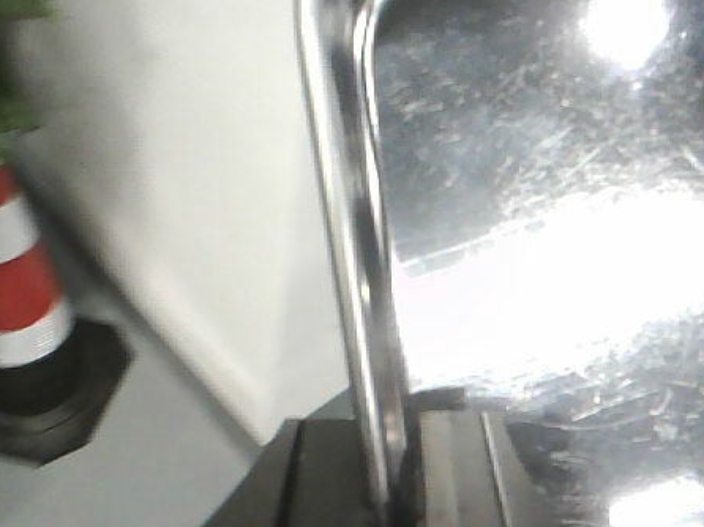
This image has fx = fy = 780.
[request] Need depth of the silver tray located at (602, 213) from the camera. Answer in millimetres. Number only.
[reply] 139
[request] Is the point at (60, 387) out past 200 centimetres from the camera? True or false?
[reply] False.
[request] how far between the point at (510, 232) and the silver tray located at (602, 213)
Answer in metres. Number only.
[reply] 0.019
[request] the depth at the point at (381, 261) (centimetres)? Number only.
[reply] 13.2
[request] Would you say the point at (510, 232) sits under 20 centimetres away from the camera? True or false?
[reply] True.
